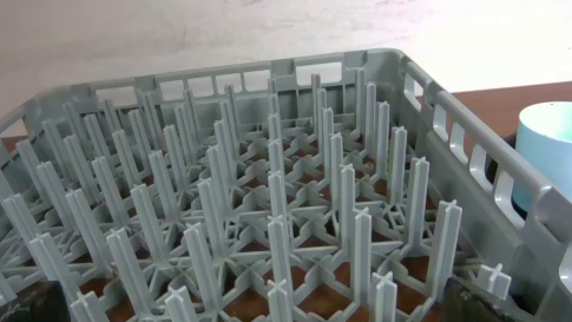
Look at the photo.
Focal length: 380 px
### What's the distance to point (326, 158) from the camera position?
About 0.403 m.

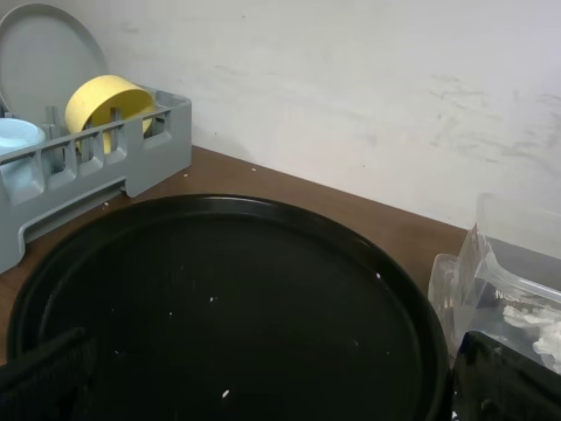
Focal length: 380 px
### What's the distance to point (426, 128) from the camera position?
About 0.554 m.

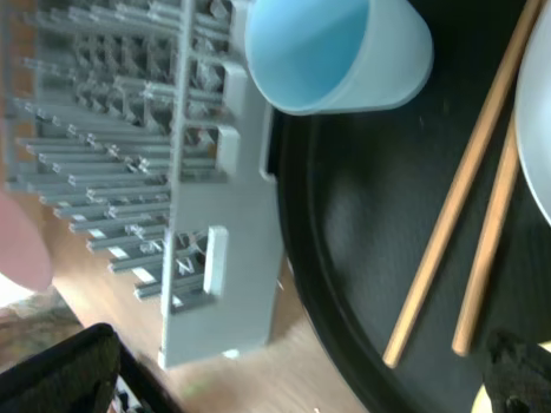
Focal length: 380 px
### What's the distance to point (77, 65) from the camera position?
About 0.577 m.

